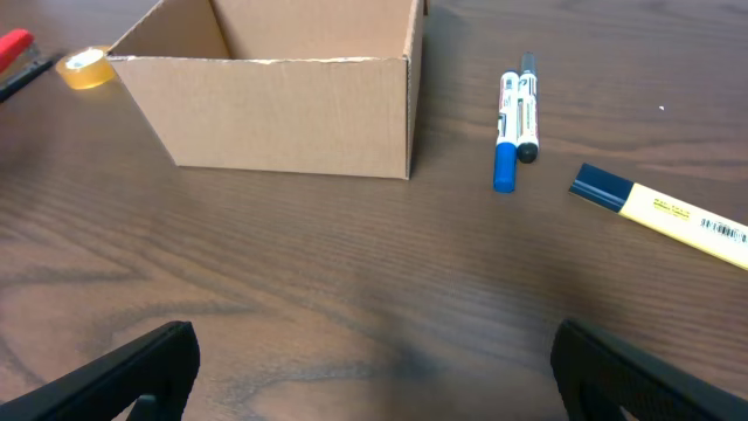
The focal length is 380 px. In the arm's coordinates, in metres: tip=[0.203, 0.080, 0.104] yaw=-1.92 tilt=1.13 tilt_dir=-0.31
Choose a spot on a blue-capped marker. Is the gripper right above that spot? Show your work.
Blue-capped marker: at (505, 165)
Where the gripper would land: below the picture
Offset right in the picture: about 0.086 m
Offset up in the picture: about 0.162 m
Picture right, in the arm's axes = (cos(yaw), sin(yaw)) = (cos(-1.92), sin(-1.92)) = (-0.342, -0.940)
Picture up, in the arm's axes = (-sin(yaw), cos(yaw)) = (0.940, -0.342)
Move = offset right * picture right + offset up * picture up = 0.086 * (-0.342, -0.940) + 0.162 * (0.940, -0.342) = (0.123, -0.136) m
Goal = tip + move = (0.203, 0.080) + (0.123, -0.136) = (0.326, -0.056) m
Distance to move = sqrt(0.123^2 + (-0.136)^2) = 0.183 m
Lined up (within 0.02 m)? 0.183 >= 0.02, so no
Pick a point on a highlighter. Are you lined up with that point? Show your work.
Highlighter: at (697, 227)
Where the gripper would land: below the picture
Offset right in the picture: about 0.189 m
Offset up in the picture: about 0.105 m
Picture right, in the arm's axes = (cos(yaw), sin(yaw)) = (cos(-1.92), sin(-1.92)) = (-0.342, -0.940)
Picture up, in the arm's axes = (-sin(yaw), cos(yaw)) = (0.940, -0.342)
Move = offset right * picture right + offset up * picture up = 0.189 * (-0.342, -0.940) + 0.105 * (0.940, -0.342) = (0.034, -0.214) m
Goal = tip + move = (0.203, 0.080) + (0.034, -0.214) = (0.237, -0.134) m
Distance to move = sqrt(0.034^2 + (-0.214)^2) = 0.217 m
Lined up (within 0.02 m)? 0.217 >= 0.02, so no
